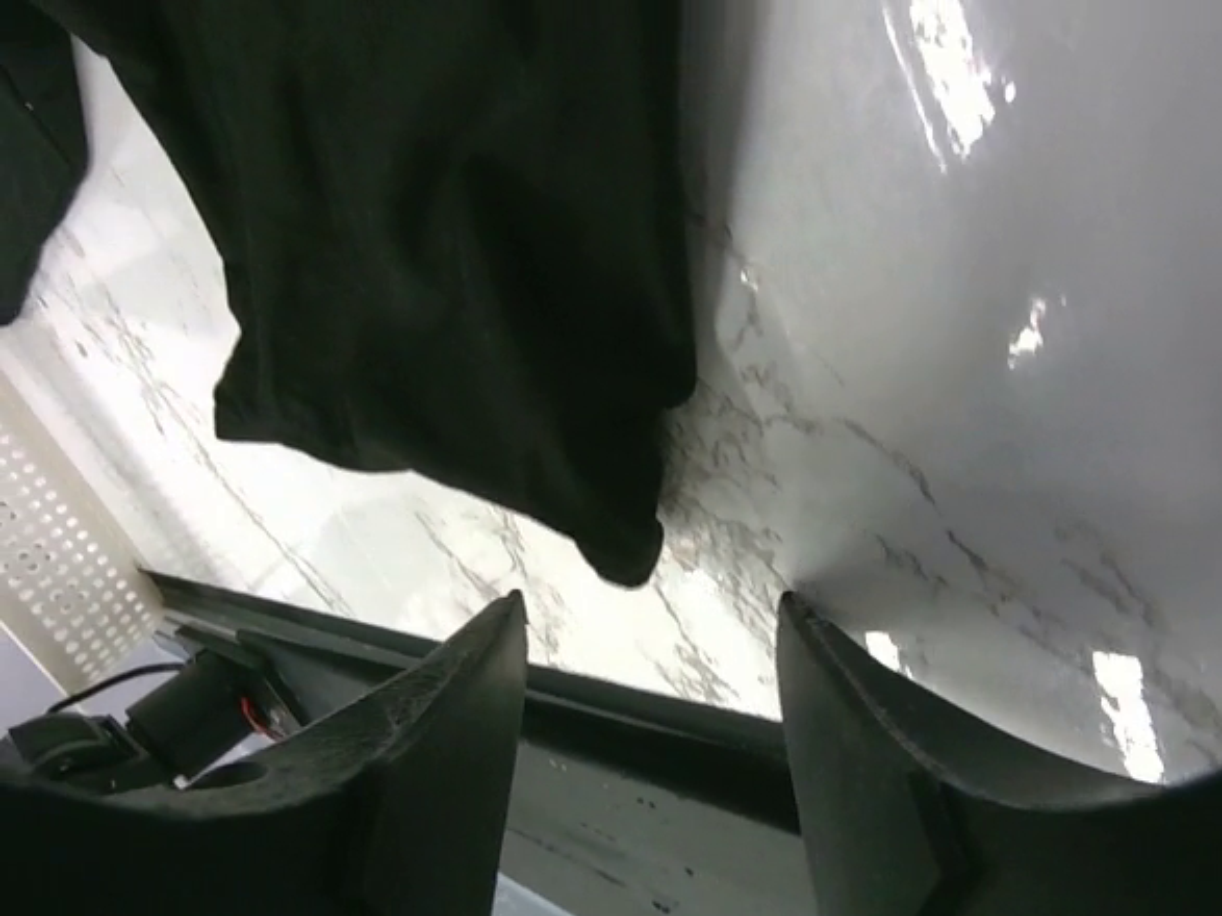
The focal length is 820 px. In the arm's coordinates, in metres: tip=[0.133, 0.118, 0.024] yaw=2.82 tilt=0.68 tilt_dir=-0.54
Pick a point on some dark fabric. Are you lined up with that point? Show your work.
Dark fabric: at (431, 184)
Going straight down, the gripper lands at: (704, 562)
Offset right in the image ≈ -0.051 m
Offset up in the image ≈ 0.064 m
Image right, in the arm's axes = (cos(yaw), sin(yaw)) = (cos(2.82), sin(2.82)) = (-0.949, 0.316)
Image up, in the arm's axes = (-sin(yaw), cos(yaw)) = (-0.316, -0.949)
Move = offset right * image right + offset up * image up = -0.051 * (-0.949, 0.316) + 0.064 * (-0.316, -0.949) = (0.028, -0.077) m
Goal = tip + move = (0.133, 0.118) + (0.028, -0.077) = (0.161, 0.041) m
Length of the move = sqrt(0.028^2 + (-0.077)^2) = 0.082 m
Lined up (within 0.02 m)? 0.082 >= 0.02, so no
